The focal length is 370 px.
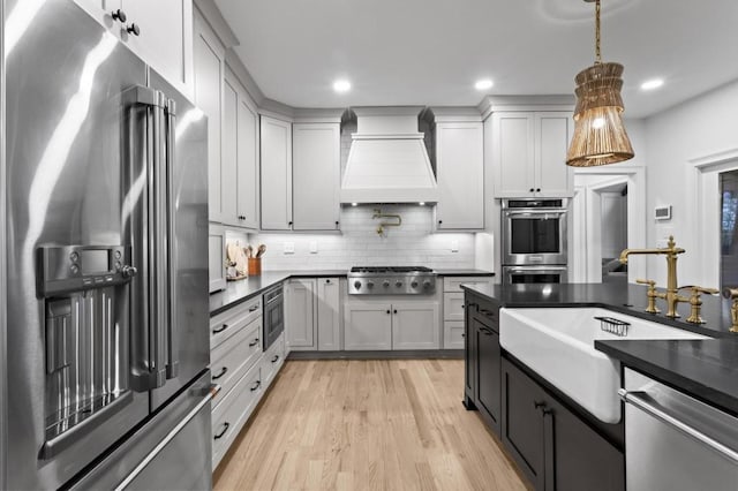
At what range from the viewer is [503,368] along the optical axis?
199 centimetres

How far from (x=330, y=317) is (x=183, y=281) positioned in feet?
9.16

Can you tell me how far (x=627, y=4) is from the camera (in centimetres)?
237

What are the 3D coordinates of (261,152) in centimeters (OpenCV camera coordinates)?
(-113, -98, 386)

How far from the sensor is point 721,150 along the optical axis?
3648 millimetres

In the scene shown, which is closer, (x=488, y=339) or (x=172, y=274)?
(x=172, y=274)

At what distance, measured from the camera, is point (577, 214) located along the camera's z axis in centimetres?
538

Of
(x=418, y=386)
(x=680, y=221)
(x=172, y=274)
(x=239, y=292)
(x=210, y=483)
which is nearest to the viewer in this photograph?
(x=172, y=274)

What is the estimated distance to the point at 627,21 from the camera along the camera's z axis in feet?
8.43

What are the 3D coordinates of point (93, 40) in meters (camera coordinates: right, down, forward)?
(-0.61, -0.45, 0.81)

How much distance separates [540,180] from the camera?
154 inches

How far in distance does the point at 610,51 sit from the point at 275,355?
3.78m

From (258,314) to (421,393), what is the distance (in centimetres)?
145

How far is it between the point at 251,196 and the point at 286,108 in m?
1.16

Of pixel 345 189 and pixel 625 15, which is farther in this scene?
pixel 345 189

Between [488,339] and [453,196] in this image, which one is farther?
[453,196]

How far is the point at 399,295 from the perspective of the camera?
12.8 ft

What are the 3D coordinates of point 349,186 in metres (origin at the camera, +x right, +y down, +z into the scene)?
(-0.21, -0.66, 4.09)

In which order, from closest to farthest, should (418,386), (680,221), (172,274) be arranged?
(172,274), (418,386), (680,221)

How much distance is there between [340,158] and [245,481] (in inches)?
133

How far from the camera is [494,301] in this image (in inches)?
80.4

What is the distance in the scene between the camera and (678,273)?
13.4ft

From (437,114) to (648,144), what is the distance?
2.69 meters
